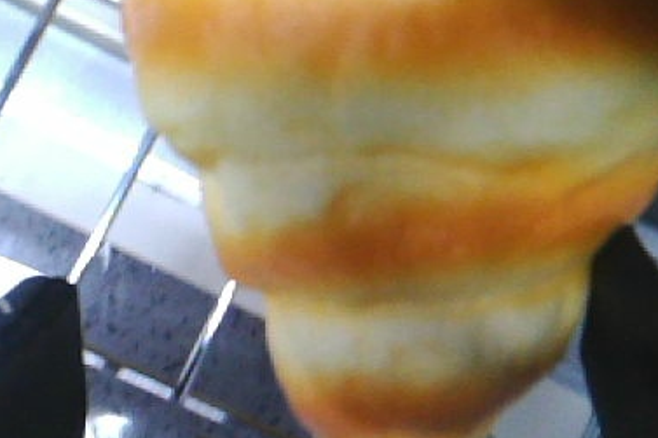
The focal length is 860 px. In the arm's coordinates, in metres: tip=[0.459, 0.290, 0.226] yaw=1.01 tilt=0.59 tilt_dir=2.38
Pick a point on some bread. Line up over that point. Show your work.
Bread: pixel (431, 30)
Spot straight below the gripper: (334, 332)
Gap right in the picture: about 0.006 m
Gap up in the picture: about 0.032 m
Picture right, in the arm's axes = (cos(yaw), sin(yaw)) = (cos(1.01), sin(1.01)) = (0.532, 0.847)
Picture up, in the arm's axes = (-sin(yaw), cos(yaw)) = (-0.847, 0.532)
Move = gap right * picture right + gap up * picture up = 0.006 * (0.532, 0.847) + 0.032 * (-0.847, 0.532) = (-0.024, 0.022) m
New position = tip + move = (0.459, 0.290) + (-0.024, 0.022) = (0.435, 0.312) m
Length of the move = sqrt((-0.024)^2 + 0.022^2) = 0.033 m
Lined up before the move (within 0.02 m)? 0.033 >= 0.02, so no
